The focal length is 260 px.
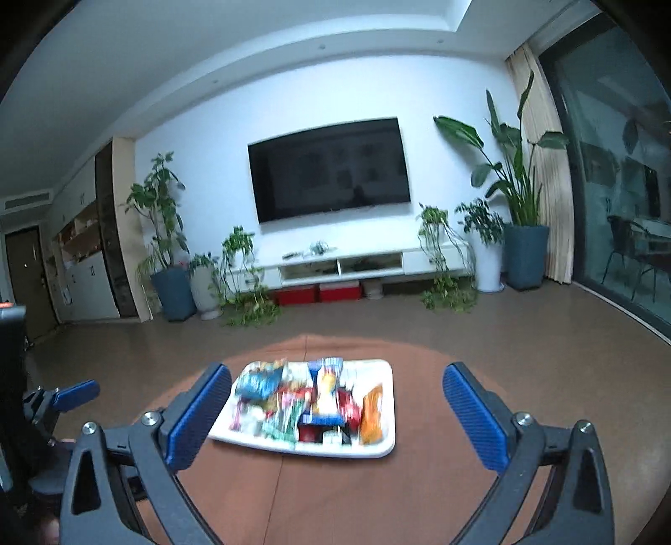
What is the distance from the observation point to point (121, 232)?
213.3cm

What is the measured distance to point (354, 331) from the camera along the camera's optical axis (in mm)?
1683

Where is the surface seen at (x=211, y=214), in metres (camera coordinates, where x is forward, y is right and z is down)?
(2.248, -1.242, -0.768)

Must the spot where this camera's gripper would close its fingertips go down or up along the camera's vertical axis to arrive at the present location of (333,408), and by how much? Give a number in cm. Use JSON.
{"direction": "down", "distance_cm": 12.5}

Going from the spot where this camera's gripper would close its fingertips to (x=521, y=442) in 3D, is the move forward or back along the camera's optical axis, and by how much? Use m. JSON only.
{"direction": "back", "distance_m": 0.073}

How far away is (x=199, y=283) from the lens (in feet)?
7.197

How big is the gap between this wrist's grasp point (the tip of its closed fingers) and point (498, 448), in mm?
87

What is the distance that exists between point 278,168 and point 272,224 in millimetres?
519

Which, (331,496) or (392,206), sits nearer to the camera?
(331,496)

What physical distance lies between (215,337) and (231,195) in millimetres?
1328

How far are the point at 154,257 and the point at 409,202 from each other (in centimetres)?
268.0

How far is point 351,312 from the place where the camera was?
198.1 cm

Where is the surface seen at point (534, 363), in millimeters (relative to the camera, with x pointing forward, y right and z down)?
(981, 999, 364)

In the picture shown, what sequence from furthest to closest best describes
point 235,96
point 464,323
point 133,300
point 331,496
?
1. point 133,300
2. point 235,96
3. point 464,323
4. point 331,496

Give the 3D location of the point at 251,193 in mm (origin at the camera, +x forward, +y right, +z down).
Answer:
(2170, -790, -915)

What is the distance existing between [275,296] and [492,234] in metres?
1.935

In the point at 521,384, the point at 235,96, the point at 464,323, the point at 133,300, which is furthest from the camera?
the point at 133,300

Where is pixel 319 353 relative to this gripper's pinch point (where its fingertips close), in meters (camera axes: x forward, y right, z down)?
(0.418, -0.039, 0.097)

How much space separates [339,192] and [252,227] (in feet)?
2.874

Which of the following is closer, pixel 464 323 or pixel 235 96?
pixel 464 323

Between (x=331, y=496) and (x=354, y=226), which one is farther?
(x=354, y=226)

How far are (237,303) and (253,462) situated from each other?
6.962 ft

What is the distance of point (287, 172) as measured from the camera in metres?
2.051

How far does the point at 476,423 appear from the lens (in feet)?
0.261

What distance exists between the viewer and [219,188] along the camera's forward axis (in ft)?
7.125

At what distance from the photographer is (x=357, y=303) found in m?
2.129

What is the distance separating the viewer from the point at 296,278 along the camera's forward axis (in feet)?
7.172
